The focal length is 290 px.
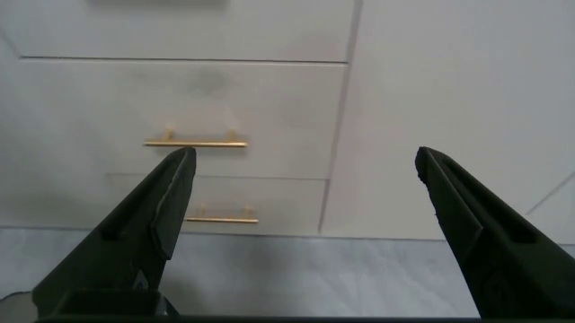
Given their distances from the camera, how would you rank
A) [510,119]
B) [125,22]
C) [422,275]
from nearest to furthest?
[125,22] → [510,119] → [422,275]

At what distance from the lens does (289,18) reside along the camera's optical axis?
0.33 m

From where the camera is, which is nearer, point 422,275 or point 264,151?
point 264,151

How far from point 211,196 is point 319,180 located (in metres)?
0.23

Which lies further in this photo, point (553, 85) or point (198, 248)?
point (198, 248)

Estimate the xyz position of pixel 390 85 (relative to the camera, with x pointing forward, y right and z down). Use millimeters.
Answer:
(400, 144, -102)

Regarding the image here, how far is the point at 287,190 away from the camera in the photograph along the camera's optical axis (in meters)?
0.59

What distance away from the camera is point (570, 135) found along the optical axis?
0.47 meters

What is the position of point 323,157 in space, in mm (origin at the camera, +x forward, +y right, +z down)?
(514, 67, -4)

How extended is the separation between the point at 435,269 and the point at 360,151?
0.43 m

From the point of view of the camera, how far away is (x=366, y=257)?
735mm

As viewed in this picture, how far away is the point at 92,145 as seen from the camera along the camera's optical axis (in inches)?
19.92

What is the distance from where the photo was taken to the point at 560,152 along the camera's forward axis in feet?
1.63

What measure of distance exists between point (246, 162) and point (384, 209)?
0.33 meters

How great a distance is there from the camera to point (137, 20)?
0.33 m

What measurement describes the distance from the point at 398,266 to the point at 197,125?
1.925 feet

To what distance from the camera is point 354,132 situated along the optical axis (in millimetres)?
466

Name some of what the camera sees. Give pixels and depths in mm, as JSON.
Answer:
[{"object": "drawers", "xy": [180, 99], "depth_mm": 420}]
